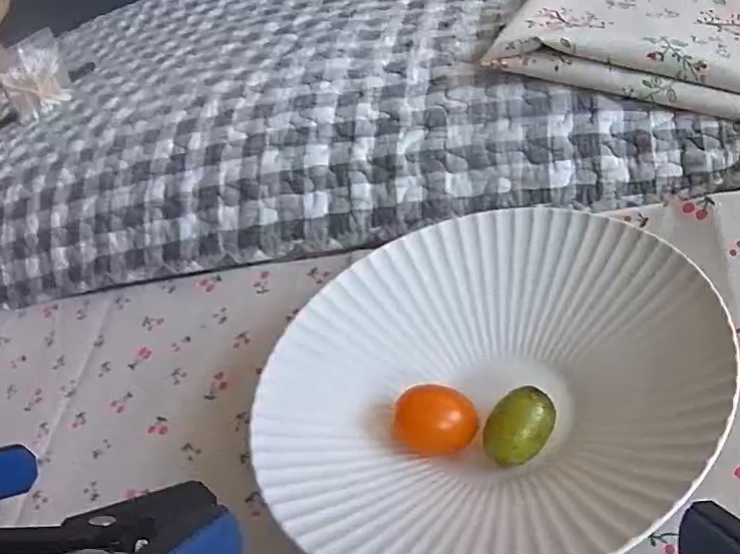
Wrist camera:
**Question:** From which side should air be blown at the green fruit at [518, 425] to move it away from the photo's middle, right or left?
A: left B: right
**Answer:** A: left

**Question:** Which direction, right or left, would you tug the green fruit at [518, 425] to get it farther from the middle of the image?
A: left B: right
**Answer:** B: right

**Question:** Suppose a drawer is sized exactly for the white ribbed plate at [580, 307]. Could the green fruit at [518, 425] go in it?
A: no B: yes
**Answer:** B: yes

**Question:** Is it a mistake to think the white ribbed plate at [580, 307] is larger in real life than the orange tomato at [435, 420]?
A: no B: yes
**Answer:** A: no

